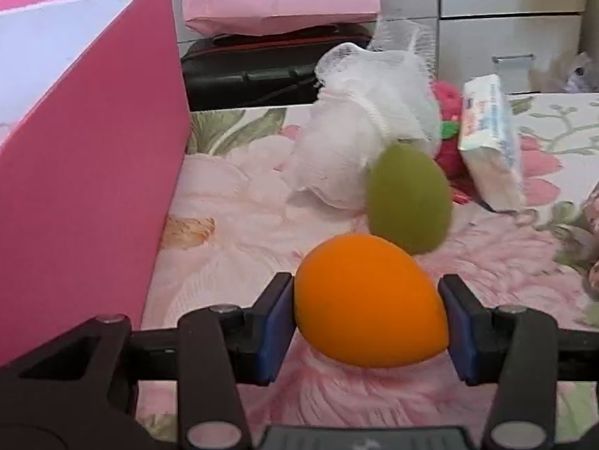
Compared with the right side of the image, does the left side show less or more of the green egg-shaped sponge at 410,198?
less
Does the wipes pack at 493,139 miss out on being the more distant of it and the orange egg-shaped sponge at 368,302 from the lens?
no
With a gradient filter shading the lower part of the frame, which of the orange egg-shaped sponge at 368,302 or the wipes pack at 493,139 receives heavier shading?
the orange egg-shaped sponge
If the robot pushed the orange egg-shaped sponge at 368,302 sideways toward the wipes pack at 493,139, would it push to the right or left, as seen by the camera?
right
